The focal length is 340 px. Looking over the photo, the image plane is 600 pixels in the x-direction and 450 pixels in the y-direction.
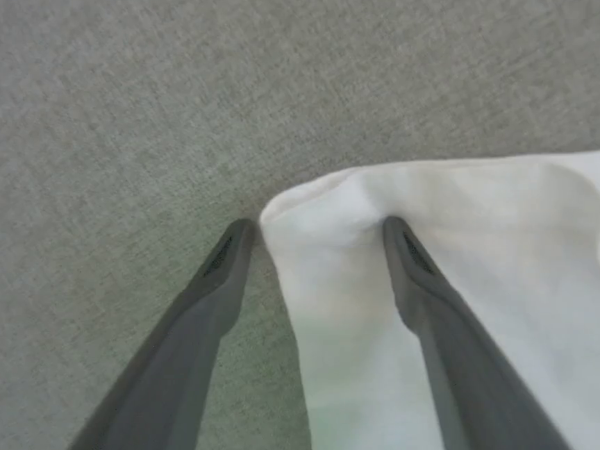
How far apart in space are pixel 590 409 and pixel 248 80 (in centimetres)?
13.1

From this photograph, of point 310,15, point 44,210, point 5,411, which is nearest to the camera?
point 310,15

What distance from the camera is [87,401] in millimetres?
123

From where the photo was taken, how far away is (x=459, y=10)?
7.1 centimetres

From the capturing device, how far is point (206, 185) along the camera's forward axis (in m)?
0.092

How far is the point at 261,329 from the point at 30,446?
0.119 metres

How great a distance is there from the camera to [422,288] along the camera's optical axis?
2.88 inches

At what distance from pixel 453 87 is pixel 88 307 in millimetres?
124

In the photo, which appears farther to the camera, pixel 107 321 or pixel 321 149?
pixel 107 321

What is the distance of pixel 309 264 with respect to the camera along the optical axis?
9.9cm

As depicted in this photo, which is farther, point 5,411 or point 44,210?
point 5,411

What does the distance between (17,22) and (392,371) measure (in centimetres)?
14.9

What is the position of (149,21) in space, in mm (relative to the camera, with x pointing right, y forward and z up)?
(-39, 84, 52)

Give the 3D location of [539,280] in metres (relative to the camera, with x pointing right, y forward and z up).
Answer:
(0.065, 0.091, -0.015)

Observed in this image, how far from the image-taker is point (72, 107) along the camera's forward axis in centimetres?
9.3

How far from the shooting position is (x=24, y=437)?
0.136 metres

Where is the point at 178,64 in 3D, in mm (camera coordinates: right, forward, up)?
(-32, 85, 42)

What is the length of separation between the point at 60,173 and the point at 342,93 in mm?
85

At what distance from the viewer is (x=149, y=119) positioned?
90 mm

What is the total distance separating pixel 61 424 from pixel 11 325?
43 millimetres

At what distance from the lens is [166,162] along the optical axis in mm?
92

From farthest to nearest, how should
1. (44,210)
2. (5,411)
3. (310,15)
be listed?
1. (5,411)
2. (44,210)
3. (310,15)
